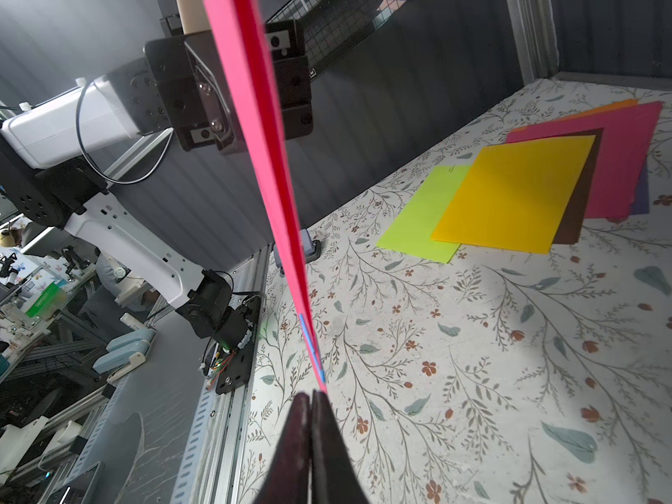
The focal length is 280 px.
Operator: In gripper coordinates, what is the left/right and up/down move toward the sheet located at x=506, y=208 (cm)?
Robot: Right: 27.0cm, down: 4.4cm.
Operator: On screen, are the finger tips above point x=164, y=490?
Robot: Yes.
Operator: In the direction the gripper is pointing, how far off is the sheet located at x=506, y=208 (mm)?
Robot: Roughly 318mm.
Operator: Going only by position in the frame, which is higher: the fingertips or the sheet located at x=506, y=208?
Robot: The sheet located at x=506, y=208.
